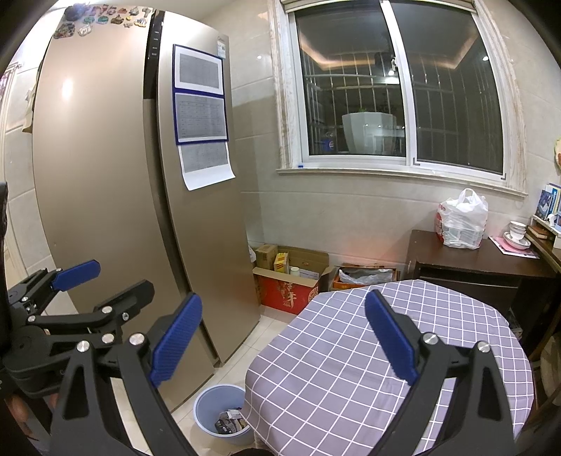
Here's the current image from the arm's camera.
The real-world distance between the table at column 351, row 368 and the surface at column 346, row 210 is approximately 1.014 metres.
The distance between the lens and the table at column 351, row 368 is 0.308 metres.
In the depth comparison of the surface at column 248, row 384 and the surface at column 346, row 210, the closer one is the surface at column 248, row 384.
The segment joining the surface at column 202, row 181 and the surface at column 272, row 371 has a length of 0.718 metres.
